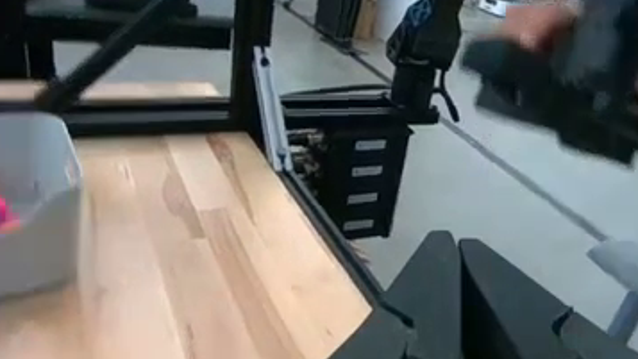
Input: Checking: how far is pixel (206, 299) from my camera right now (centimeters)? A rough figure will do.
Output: Close to 45 cm.
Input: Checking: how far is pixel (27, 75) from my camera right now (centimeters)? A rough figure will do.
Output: Close to 96 cm.
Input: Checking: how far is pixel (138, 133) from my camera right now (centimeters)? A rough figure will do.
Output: Close to 69 cm.
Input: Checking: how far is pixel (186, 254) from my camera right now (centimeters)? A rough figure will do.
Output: Close to 50 cm.
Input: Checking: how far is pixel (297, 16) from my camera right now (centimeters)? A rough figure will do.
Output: Close to 439 cm.
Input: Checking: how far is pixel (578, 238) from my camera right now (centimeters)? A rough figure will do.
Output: Close to 228 cm.
